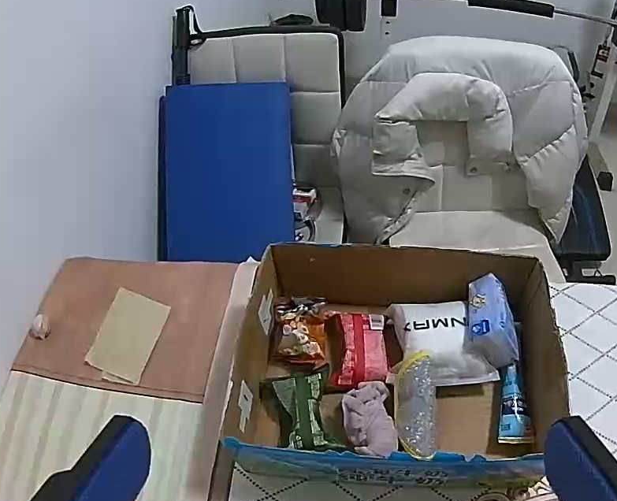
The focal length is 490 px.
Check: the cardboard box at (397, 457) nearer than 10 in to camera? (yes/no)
no
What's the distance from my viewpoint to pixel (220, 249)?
40.3 in
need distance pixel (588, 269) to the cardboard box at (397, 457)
54.4 in
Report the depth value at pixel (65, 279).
27.1 in
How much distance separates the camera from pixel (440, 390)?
20.5 in
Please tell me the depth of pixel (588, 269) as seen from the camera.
56.8 in
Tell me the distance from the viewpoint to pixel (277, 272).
23.2 in
